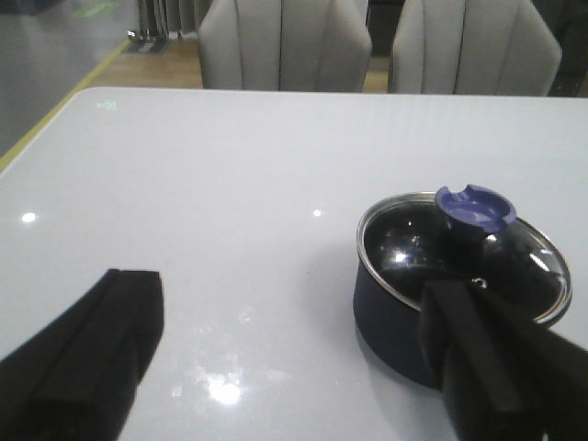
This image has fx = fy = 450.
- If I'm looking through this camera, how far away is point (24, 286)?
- That's 44 cm.
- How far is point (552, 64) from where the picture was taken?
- I'd say 122 cm.
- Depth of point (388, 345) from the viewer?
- Roughly 37 cm from the viewpoint.
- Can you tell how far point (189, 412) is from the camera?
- 35 cm, roughly.
